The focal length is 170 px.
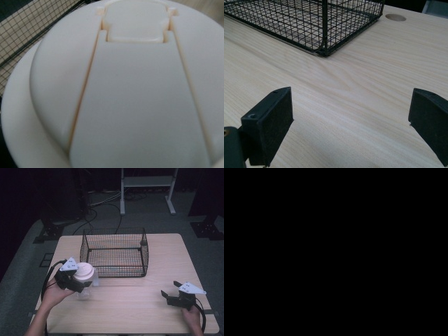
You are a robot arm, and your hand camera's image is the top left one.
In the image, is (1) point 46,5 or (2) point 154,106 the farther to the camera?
(1) point 46,5

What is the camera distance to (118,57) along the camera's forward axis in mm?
64

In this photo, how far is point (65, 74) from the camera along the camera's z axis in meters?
0.062

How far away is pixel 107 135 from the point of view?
0.051 meters

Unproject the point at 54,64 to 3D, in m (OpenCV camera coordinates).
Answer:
(-0.022, -0.008, 0.065)

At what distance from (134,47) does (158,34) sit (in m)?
0.012

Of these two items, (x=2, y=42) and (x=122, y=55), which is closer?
(x=122, y=55)

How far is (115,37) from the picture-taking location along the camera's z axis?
70 millimetres

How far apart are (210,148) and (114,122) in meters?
0.029

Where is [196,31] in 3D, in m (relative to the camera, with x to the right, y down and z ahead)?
(0.036, -0.022, 0.072)

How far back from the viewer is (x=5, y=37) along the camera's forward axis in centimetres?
38.6

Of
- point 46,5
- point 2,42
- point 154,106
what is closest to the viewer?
point 154,106

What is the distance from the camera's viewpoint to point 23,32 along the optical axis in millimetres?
393

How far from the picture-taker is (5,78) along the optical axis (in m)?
0.326

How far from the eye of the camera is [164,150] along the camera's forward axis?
0.049m

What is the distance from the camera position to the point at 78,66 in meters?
0.063

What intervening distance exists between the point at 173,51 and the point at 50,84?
0.047 meters

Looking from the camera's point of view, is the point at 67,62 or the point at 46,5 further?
the point at 46,5

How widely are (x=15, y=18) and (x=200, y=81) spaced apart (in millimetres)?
487

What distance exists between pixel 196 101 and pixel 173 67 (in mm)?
14

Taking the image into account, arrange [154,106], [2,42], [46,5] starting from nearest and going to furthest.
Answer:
[154,106], [2,42], [46,5]

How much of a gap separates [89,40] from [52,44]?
0.016 meters

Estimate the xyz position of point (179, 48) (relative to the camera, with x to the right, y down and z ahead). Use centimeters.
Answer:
(2.6, -1.4, 6.7)
